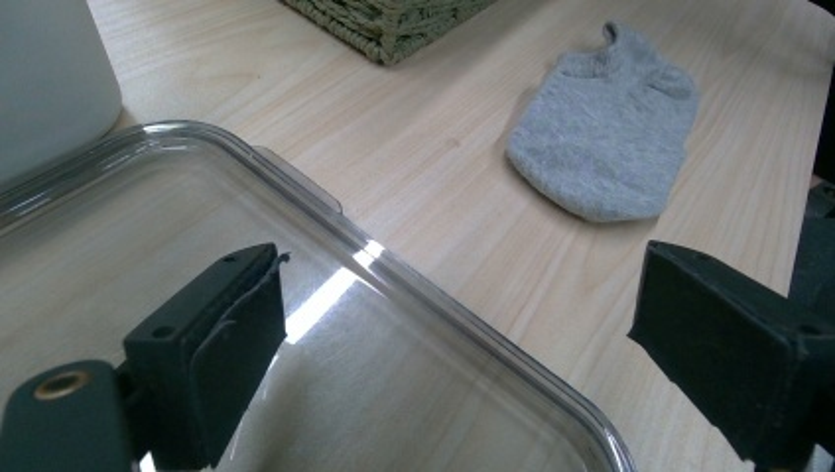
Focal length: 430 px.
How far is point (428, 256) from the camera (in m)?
0.15
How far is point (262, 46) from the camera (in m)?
0.20
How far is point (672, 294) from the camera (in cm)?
8.1
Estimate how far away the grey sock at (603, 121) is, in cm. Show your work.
True span ≈ 7.8 cm
Endpoints: (544, 84), (679, 170)
Span in pixels = √((679 − 544)² + (170 − 84)²) = 160 px
Distance = focal length × true span / span in pixels = 430 × 7.8 / 160 = 21.0 cm
